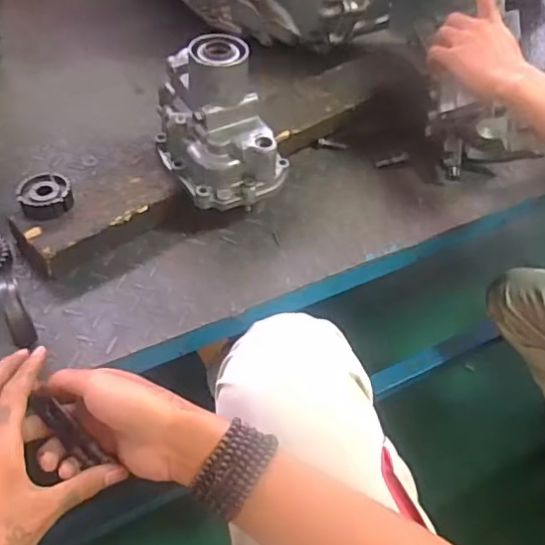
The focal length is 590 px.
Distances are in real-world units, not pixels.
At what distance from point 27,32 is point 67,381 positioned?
0.804 m

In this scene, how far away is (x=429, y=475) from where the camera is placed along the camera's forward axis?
1222 millimetres

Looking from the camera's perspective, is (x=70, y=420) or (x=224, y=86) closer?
(x=70, y=420)

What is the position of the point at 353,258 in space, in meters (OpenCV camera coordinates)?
(0.096, -0.017, 0.711)

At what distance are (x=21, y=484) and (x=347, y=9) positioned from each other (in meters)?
0.763

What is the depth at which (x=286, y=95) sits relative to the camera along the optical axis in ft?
2.707

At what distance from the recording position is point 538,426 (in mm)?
1295

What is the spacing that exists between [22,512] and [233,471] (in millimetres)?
147

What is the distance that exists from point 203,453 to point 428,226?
0.467 m

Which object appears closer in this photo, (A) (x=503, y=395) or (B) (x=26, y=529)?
(B) (x=26, y=529)

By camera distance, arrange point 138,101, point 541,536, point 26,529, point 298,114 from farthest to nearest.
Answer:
point 541,536 → point 138,101 → point 298,114 → point 26,529

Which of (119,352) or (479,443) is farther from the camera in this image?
(479,443)

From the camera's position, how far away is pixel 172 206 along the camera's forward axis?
0.694 meters

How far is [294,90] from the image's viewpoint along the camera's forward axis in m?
0.845

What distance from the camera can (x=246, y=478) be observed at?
0.411 m

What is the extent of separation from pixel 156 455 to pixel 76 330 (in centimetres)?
22.8

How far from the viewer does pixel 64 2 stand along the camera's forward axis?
3.674 feet

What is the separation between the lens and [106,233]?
66.1 cm

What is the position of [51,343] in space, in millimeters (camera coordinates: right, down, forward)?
(-224, 72, 585)

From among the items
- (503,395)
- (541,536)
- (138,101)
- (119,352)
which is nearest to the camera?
(119,352)

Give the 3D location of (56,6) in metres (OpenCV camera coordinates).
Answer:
(-0.405, -0.497, 1.104)

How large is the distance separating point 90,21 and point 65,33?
0.064m

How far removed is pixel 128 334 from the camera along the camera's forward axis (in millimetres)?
605
